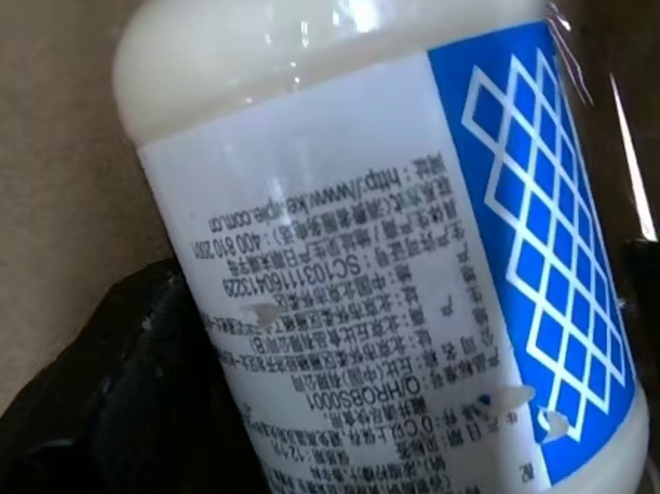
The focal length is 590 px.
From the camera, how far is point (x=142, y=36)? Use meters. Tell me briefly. About 0.069 meters from the camera.
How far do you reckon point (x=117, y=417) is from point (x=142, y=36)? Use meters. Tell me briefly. About 0.043 meters.
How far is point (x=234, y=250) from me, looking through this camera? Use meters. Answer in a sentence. I'd estimate 0.069 meters.
